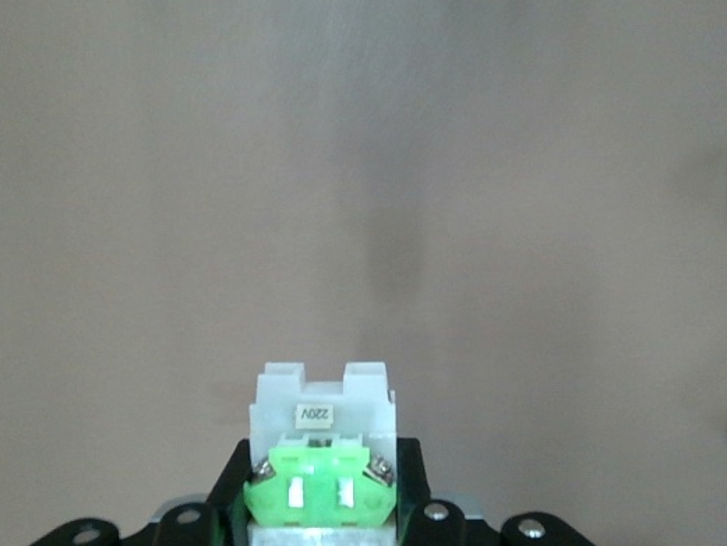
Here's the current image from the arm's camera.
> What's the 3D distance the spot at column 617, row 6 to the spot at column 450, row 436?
About 22.4 centimeters apart.
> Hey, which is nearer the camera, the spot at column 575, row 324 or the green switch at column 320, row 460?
The green switch at column 320, row 460 is the nearer one.
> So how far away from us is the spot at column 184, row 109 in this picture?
It's about 26.3 centimeters away.
